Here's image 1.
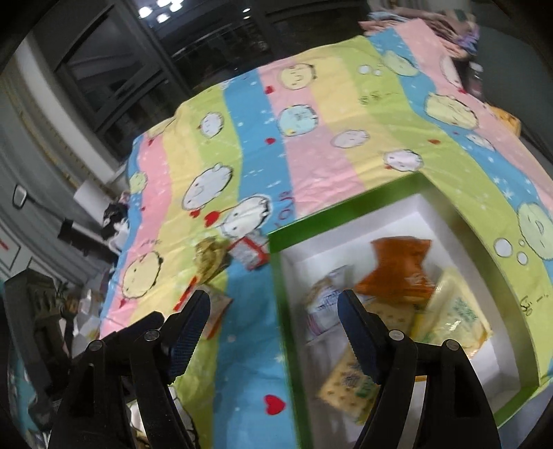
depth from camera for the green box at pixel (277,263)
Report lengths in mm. 230 mm
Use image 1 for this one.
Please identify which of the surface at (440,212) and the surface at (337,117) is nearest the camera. The surface at (440,212)
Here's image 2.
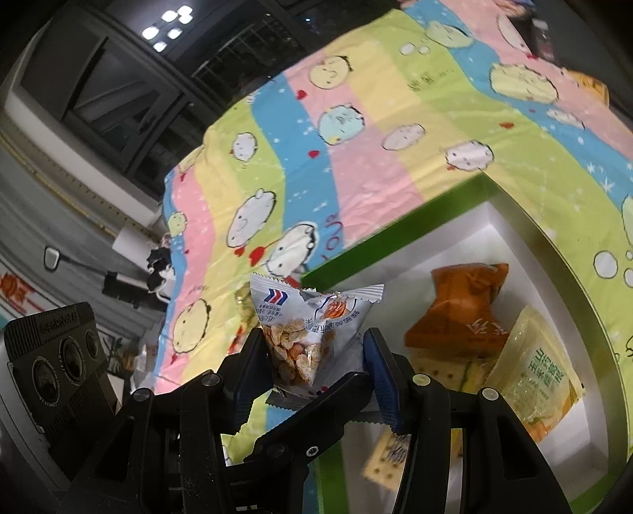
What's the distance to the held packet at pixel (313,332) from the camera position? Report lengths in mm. 96 mm
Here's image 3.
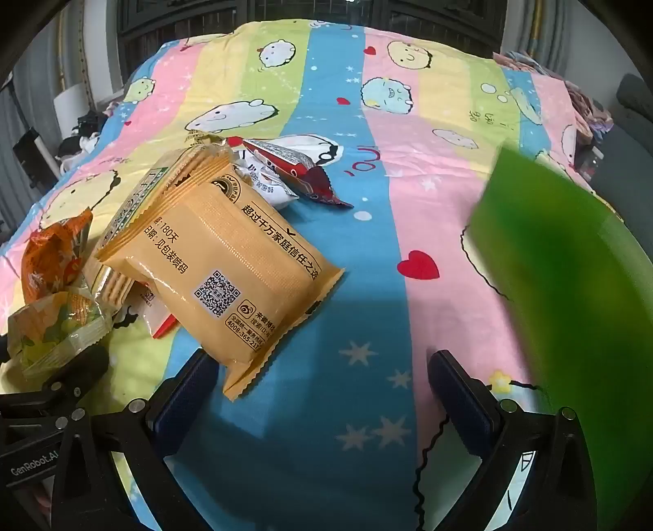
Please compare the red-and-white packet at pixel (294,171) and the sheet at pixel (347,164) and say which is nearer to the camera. The red-and-white packet
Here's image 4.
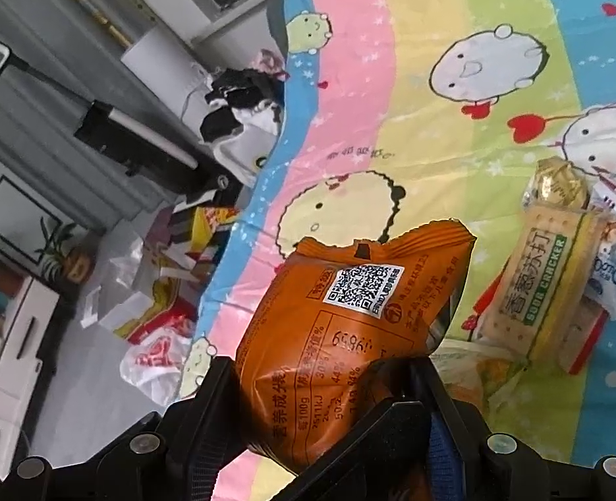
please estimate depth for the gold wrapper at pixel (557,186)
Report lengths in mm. 251 mm
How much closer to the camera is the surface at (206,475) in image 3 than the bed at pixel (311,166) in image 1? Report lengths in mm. 328 mm
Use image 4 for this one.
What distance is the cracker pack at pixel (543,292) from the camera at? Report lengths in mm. 223 mm
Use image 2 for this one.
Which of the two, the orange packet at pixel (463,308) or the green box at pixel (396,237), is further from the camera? The green box
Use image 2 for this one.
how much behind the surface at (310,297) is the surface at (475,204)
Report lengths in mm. 72 mm
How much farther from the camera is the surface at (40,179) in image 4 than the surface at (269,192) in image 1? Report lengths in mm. 1517 mm
